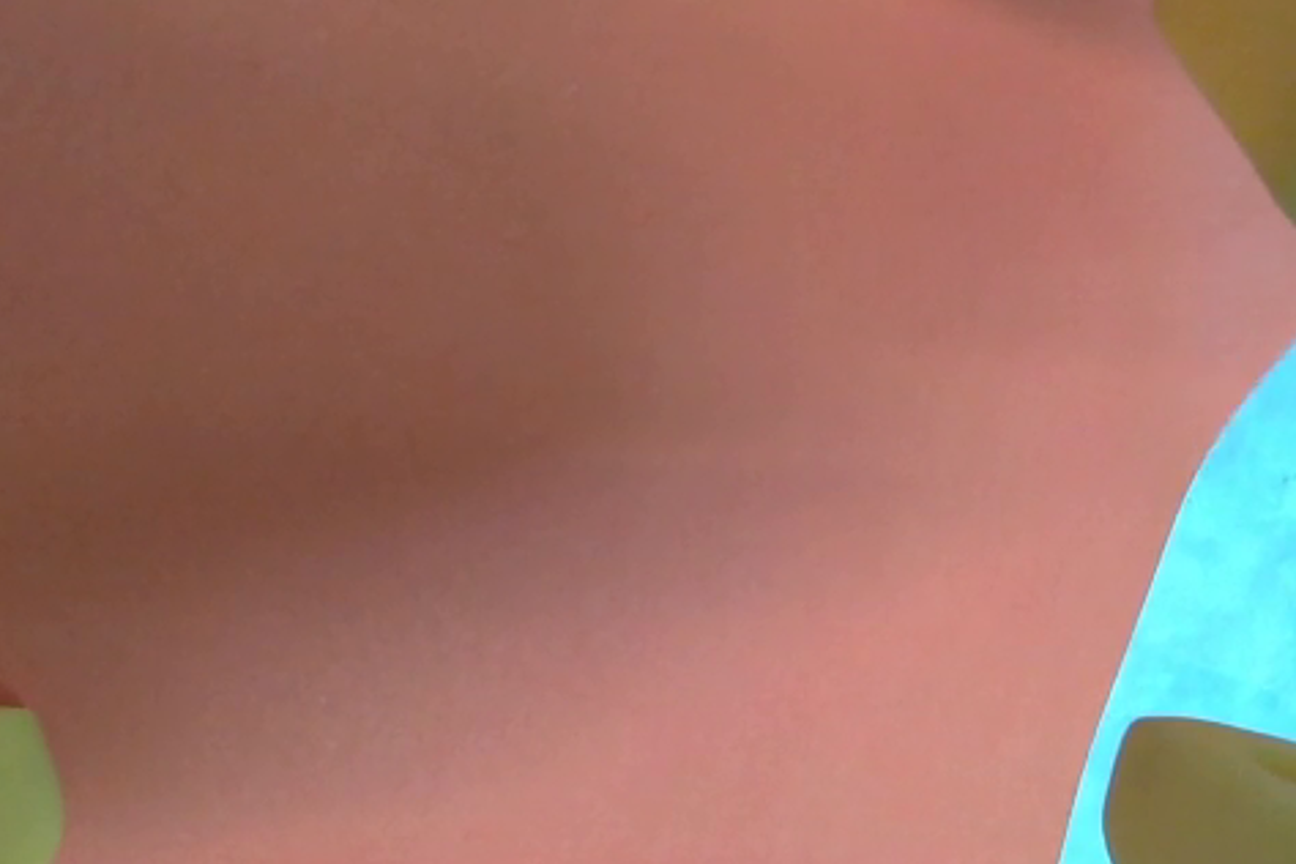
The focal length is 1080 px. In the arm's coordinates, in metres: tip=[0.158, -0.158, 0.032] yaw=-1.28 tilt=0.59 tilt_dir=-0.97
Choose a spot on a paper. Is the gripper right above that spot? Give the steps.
Paper: at (531, 334)
Going straight down, the gripper lands at: (452, 638)
Error right in the image ≈ 0.009 m
Error up in the image ≈ 0.032 m
Image right, in the arm's axes = (cos(yaw), sin(yaw)) = (cos(-1.28), sin(-1.28)) = (0.287, -0.958)
Image up, in the arm's axes = (-sin(yaw), cos(yaw)) = (0.958, 0.287)
Move = error right * image right + error up * image up = 0.009 * (0.287, -0.958) + 0.032 * (0.958, 0.287) = (0.033, 0.001) m
New position = tip + move = (0.158, -0.158) + (0.033, 0.001) = (0.191, -0.157) m
Distance to move = sqrt(0.033^2 + 0.001^2) = 0.033 m
Lined up (within 0.02 m)? 0.033 >= 0.02, so no
